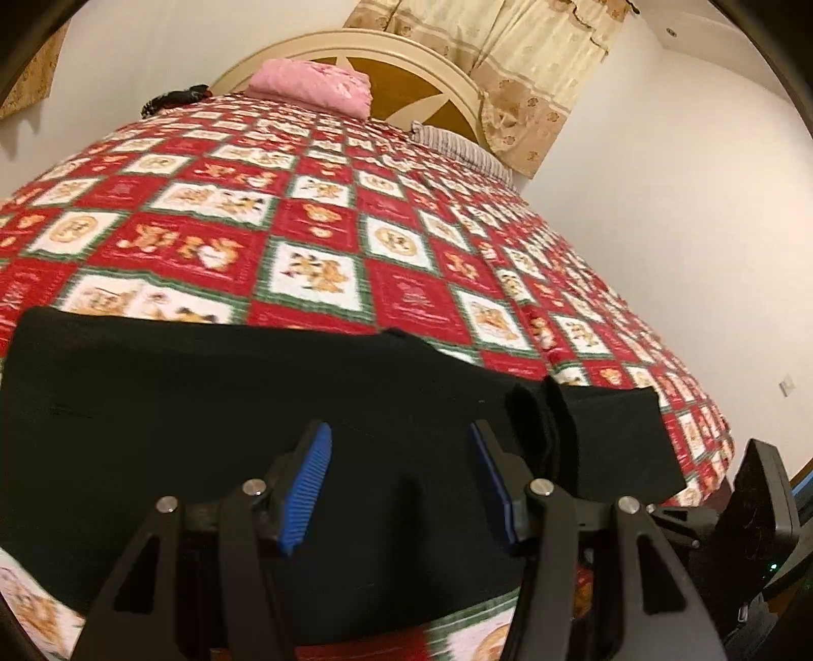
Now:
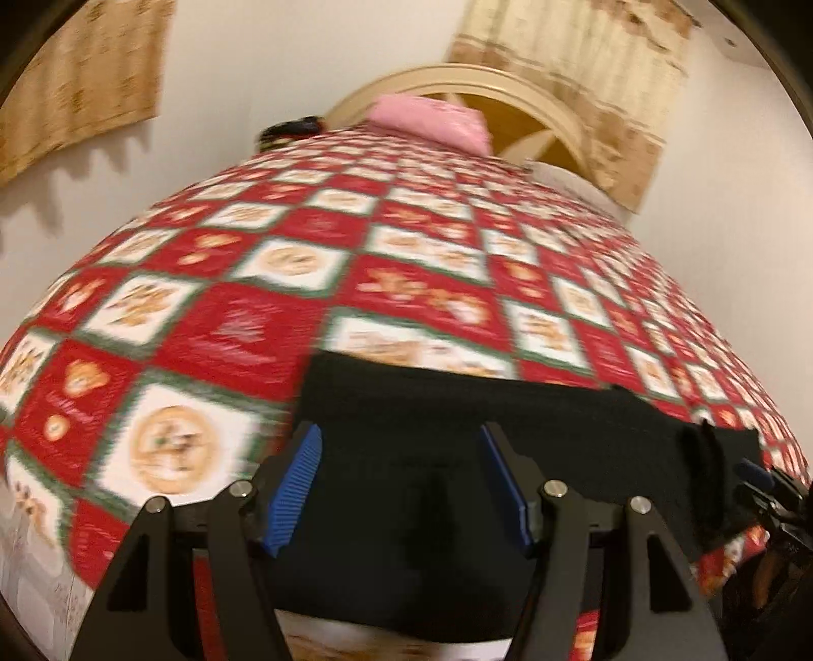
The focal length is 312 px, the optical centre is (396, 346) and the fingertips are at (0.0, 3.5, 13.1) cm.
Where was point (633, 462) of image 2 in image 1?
[417, 435]
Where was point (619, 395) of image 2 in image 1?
[404, 344]
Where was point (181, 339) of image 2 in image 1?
out of view
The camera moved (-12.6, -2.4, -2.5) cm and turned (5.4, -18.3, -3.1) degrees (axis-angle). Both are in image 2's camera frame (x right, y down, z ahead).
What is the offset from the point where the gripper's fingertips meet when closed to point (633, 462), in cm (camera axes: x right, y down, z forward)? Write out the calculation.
Same point in image 1: (417, 435)
Lens distortion: too large to triangulate
Depth ≈ 16.6 cm
Right of the camera ≈ 17.3 cm
Down from the camera ≈ 8.5 cm
From the fingertips = (right, down, depth) − fingertips = (17.3, 8.5, 16.6) − (0.0, 3.5, 13.1) = (17.3, 5.0, 3.5) cm
Between the fingers? no
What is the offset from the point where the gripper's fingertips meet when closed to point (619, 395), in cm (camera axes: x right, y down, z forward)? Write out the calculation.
Same point in image 1: (404, 344)
Lens distortion: too large to triangulate
Depth ≈ 20.4 cm
Right of the camera ≈ 18.1 cm
Down from the camera ≈ 4.0 cm
From the fingertips = (right, down, depth) − fingertips = (18.1, 4.0, 20.4) − (0.0, 3.5, 13.1) = (18.1, 0.5, 7.3) cm
Between the fingers? no
